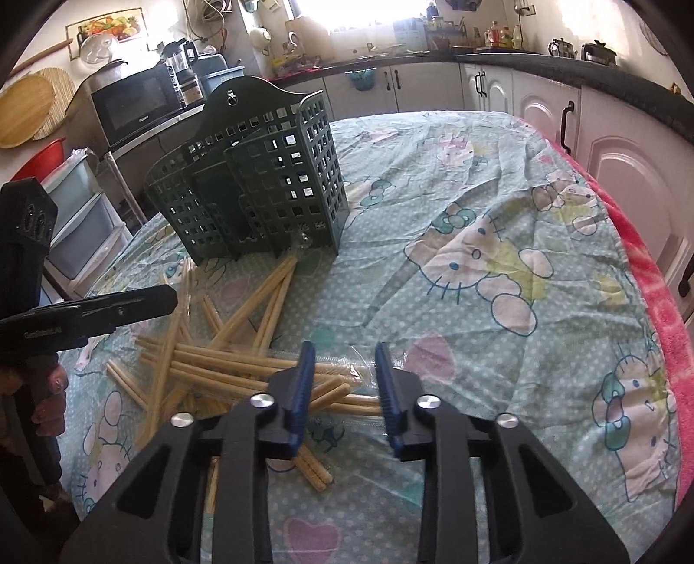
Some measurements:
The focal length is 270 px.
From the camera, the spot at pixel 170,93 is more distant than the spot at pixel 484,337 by 0.58 m.
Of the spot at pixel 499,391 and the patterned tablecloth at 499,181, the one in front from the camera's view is the spot at pixel 499,391.
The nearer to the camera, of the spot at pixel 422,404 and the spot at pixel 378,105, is the spot at pixel 422,404.
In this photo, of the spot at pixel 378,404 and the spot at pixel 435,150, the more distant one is the spot at pixel 435,150.
